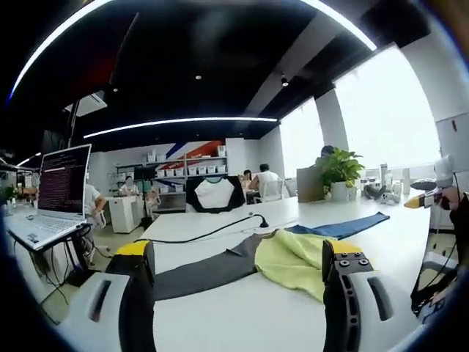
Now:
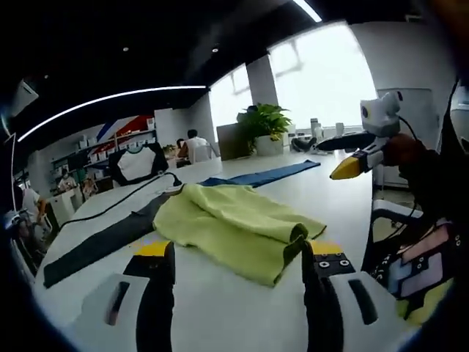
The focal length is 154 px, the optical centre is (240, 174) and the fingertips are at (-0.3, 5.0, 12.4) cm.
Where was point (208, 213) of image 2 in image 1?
[306, 262]
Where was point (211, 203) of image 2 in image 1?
[308, 254]
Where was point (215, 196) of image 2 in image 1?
[310, 247]
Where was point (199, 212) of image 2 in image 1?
[296, 259]
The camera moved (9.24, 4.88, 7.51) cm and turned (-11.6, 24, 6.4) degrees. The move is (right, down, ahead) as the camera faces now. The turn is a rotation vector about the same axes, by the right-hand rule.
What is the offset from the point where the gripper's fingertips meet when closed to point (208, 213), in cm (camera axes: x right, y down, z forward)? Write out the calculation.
Match in image 1: (306, 262)
Lens distortion: too large to triangulate
Depth by eye ~ 27.8 cm
Right of the camera ~ -5.9 cm
Down from the camera ~ 7.4 cm
From the fingertips = (right, down, depth) - fingertips = (-5.9, 7.4, 27.8) - (-0.3, 5.0, 12.4) = (-5.6, 2.4, 15.4) cm
Between the fingers? no
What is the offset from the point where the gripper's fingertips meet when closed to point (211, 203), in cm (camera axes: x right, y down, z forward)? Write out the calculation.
Match in image 1: (308, 254)
Lens distortion: too large to triangulate
Depth by eye ~ 30.7 cm
Right of the camera ~ -5.8 cm
Down from the camera ~ 6.0 cm
From the fingertips = (right, down, depth) - fingertips = (-5.8, 6.0, 30.7) - (-0.3, 5.0, 12.4) = (-5.5, 1.0, 18.3) cm
Between the fingers? no
